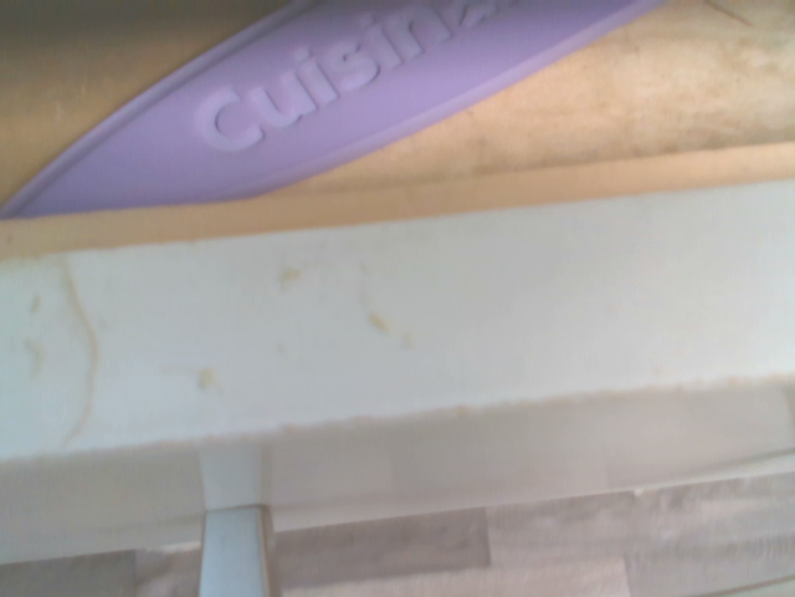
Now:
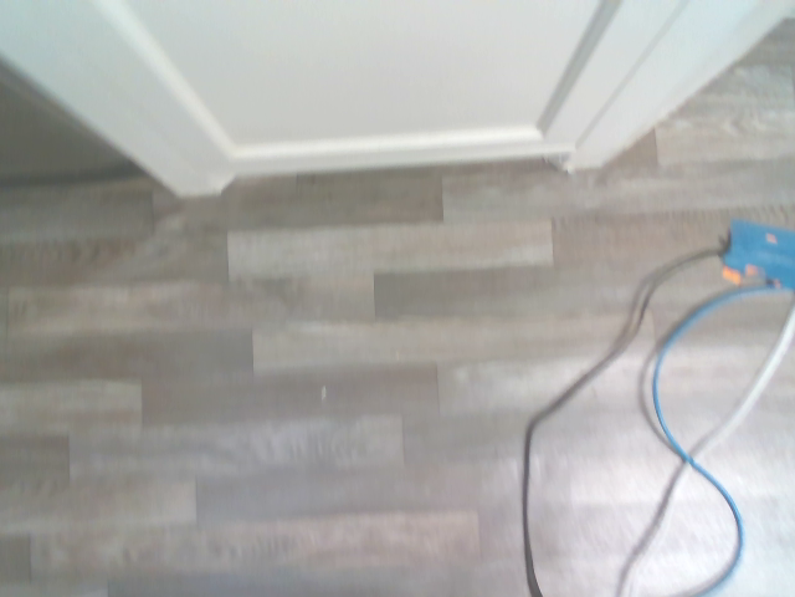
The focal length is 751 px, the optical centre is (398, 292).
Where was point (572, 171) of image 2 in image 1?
[640, 493]
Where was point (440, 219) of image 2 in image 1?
[487, 564]
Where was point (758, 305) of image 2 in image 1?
out of view
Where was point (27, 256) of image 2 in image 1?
out of view
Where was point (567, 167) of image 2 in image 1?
[634, 490]
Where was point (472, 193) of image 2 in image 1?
[523, 526]
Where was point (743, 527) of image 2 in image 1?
out of view
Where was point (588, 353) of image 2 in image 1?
out of view
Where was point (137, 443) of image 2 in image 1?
out of view
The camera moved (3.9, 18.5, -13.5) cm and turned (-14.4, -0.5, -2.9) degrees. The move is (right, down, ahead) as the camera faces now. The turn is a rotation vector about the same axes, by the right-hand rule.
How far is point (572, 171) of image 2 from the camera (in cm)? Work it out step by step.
In image 1: (640, 493)
Lens distortion: small
With the camera's turn undone = (640, 493) rotated by (14.4, 0.5, 2.9) degrees = (633, 312)
Disparity in y = 312 - 171 = 141 px
Pixels from centre = 312 - 292 = 20 px
Depth = (focal length × move down - pixels from centre × move ahead) / disparity = (751 × 18.5 - 20 × (-13.5)) / 141 = (13893.5 - (-270)) / 141 = 14163.5 / 141 = 100.5 cm
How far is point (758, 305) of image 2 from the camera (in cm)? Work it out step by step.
In image 1: out of view, so can't triangulate
Depth ≈ 101.6 cm
